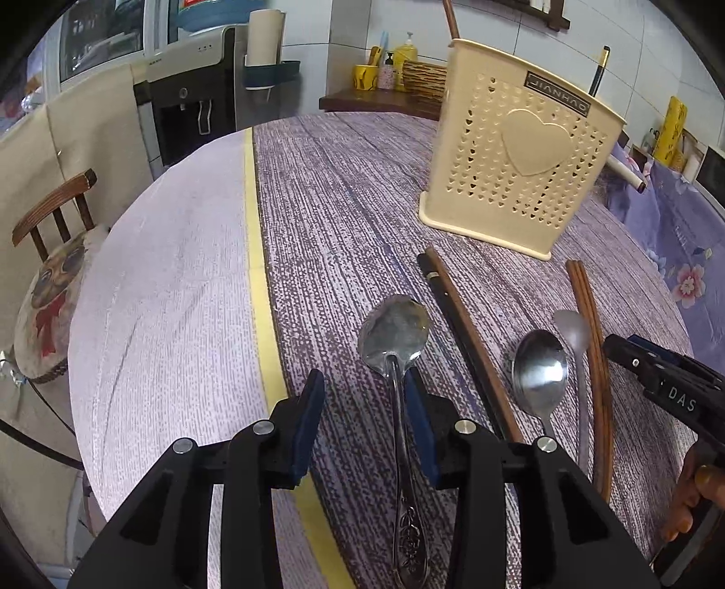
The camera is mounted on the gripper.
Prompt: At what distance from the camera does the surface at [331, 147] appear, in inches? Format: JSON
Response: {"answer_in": 12.4}

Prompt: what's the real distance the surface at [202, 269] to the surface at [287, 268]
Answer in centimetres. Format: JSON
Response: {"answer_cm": 6.2}

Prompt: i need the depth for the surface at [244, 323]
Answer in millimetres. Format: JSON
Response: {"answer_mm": 143}

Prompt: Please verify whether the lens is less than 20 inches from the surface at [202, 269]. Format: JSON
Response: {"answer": true}

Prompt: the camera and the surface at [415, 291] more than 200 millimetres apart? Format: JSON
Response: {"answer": false}

